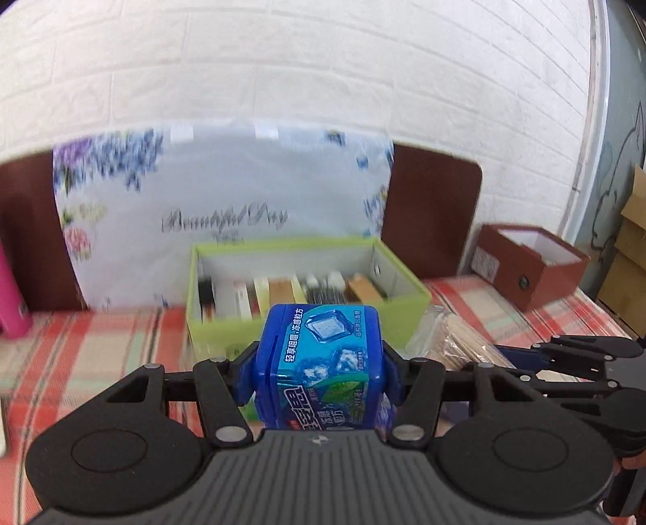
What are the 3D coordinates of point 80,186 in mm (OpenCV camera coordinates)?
(-306, -112, 284)

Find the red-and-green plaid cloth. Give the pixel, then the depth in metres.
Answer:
[101,347], 0.311 metres

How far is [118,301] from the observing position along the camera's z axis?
386 millimetres

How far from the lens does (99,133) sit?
280mm

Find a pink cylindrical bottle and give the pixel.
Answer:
[12, 299]

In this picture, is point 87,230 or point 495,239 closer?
point 87,230

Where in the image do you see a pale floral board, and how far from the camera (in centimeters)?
(226,202), 37.0 centimeters

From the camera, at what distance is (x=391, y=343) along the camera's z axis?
37.0 centimetres

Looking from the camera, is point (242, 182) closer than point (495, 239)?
Yes

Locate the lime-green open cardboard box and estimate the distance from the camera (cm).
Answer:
[229, 331], 27.8 cm

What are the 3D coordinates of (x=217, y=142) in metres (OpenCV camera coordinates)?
(-0.124, -0.160, 0.328)

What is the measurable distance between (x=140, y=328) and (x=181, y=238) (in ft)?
0.453

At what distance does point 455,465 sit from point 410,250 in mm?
489

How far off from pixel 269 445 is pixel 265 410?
0.227 ft

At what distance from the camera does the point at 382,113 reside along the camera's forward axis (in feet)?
1.293

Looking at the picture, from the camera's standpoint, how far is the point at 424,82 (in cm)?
38.2

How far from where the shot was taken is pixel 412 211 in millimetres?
470

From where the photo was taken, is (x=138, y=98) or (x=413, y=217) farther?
(x=413, y=217)

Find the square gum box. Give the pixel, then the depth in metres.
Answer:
(321, 364), 0.119 metres

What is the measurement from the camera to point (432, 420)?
0.066m

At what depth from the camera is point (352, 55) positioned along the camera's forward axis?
0.335 meters
